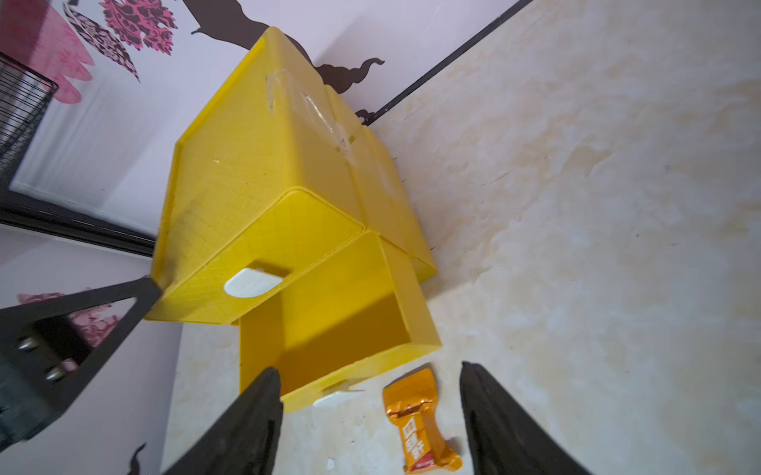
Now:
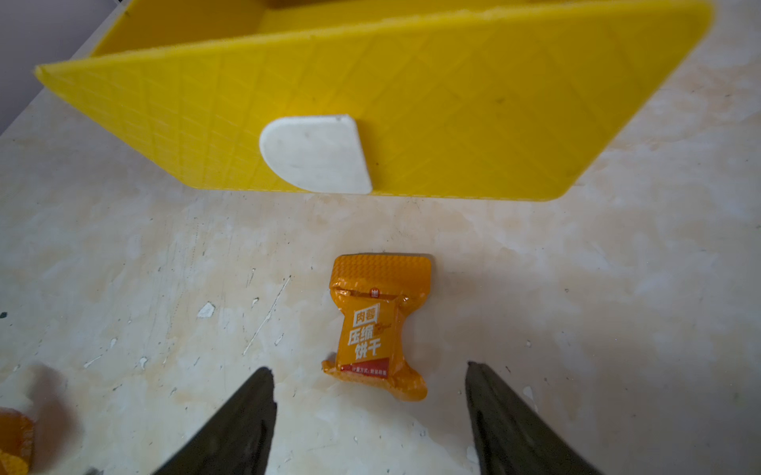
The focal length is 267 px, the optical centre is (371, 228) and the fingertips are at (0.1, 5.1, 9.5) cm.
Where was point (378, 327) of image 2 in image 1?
[418, 432]
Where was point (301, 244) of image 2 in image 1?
[360, 391]
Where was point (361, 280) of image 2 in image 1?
[399, 402]
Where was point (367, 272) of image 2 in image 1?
[400, 394]
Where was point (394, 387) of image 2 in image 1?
[442, 466]
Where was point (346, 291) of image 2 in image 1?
[395, 414]
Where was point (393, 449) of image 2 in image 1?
out of view
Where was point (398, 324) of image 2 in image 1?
[429, 423]
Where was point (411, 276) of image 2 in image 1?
[423, 386]
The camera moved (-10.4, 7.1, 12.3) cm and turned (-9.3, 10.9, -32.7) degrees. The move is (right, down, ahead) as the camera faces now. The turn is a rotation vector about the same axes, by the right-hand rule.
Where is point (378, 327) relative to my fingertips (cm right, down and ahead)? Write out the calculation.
Match in image 1: (418, 432)
Lens distortion: small, but non-square pixels can throw off triangulation
Depth by eye ~ 15.9 cm
Right of the camera ~ 0.4 cm
Down from the camera ~ 5.5 cm
Offset = (right, down, depth) - fingertips = (0.4, 5.5, 15.9) - (0.1, 5.1, 9.5) = (0.3, 0.4, 6.4) cm
Between the fingers? no
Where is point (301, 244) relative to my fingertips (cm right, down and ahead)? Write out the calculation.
Match in image 1: (360, 391)
Lens distortion: small, but non-square pixels can throw off triangulation
Depth by eye ~ 21.4 cm
Right of the camera = (x - centre x) * depth / focal length = (301 - 371) * 21.4 / 267 = -5.6 cm
Down from the camera = (y - centre y) * depth / focal length = (244 - 228) * 21.4 / 267 = 1.3 cm
Offset = (right, down, depth) - fingertips = (-5.6, 1.3, 21.4) - (0.1, 5.1, 9.5) = (-5.7, -3.8, 11.9) cm
Between the fingers? no
